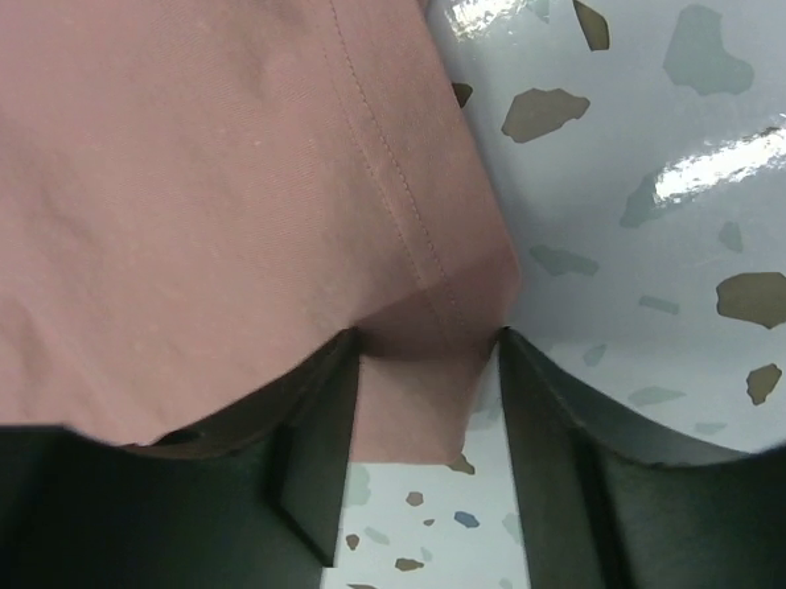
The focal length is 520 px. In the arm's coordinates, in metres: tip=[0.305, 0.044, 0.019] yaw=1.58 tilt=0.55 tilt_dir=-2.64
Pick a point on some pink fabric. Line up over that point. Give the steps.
Pink fabric: pixel (242, 176)
Where the gripper would land: (429, 340)
Error right in the image ~ -0.059 m
Error up in the image ~ 0.044 m
Image right, in the arm's axes = (cos(yaw), sin(yaw)) = (cos(1.58), sin(1.58)) = (-0.009, 1.000)
Image up, in the arm's axes = (-sin(yaw), cos(yaw)) = (-1.000, -0.009)
Move = error right * image right + error up * image up = -0.059 * (-0.009, 1.000) + 0.044 * (-1.000, -0.009) = (-0.043, -0.059) m
New position = tip + move = (0.305, 0.044) + (-0.043, -0.059) = (0.262, -0.015) m
Length of the move = sqrt((-0.043)**2 + (-0.059)**2) = 0.073 m
Lined up before the move (within 0.02 m)? 0.073 >= 0.02, so no
